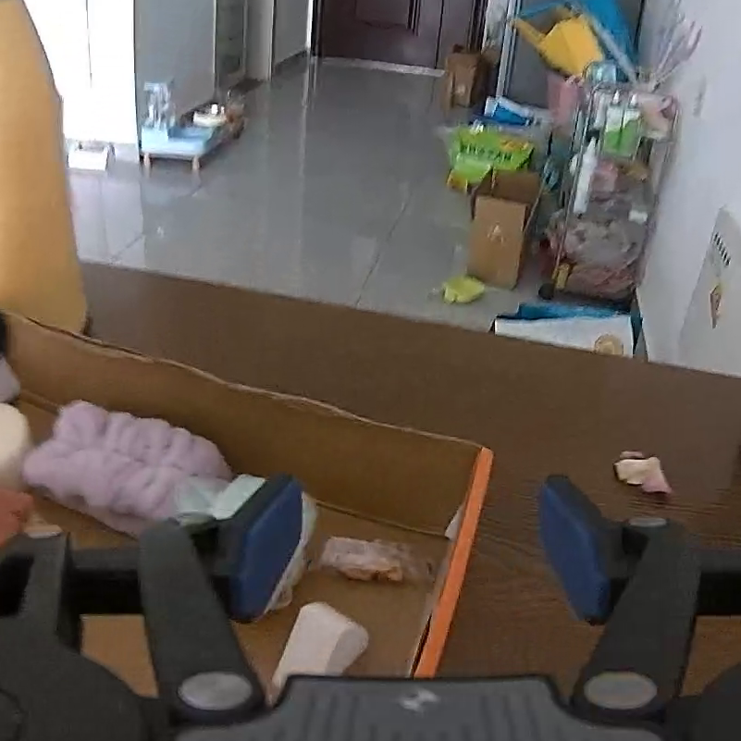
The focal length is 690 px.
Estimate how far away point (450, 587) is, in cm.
23.9
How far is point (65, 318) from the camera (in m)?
0.434
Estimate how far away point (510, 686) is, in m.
0.056
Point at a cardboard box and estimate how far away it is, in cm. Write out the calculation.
Position in the image: (504, 203)
Endpoints: (472, 219), (529, 232)
Size in the image = sqrt((529 - 472)^2 + (232 - 219)^2) = 58 px
Actual size: about 17.1 cm
Distance = focal length * actual size / size in the image = 690 * 17.1 / 58 = 203.4 cm
